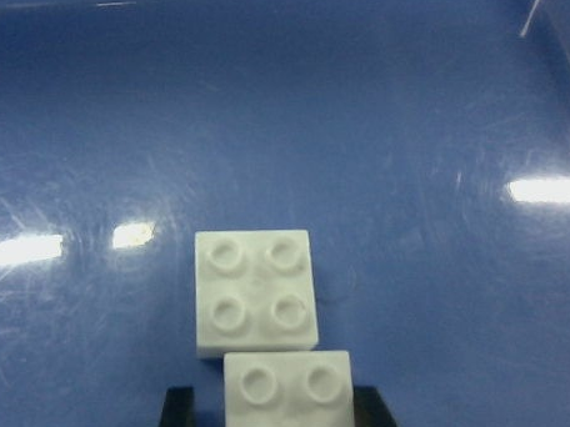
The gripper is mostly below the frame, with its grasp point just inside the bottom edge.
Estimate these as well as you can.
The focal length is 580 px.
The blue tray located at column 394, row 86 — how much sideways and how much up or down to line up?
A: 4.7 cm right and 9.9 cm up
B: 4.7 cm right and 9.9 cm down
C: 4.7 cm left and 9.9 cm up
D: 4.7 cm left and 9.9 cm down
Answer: A
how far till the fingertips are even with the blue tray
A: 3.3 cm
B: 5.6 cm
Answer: B
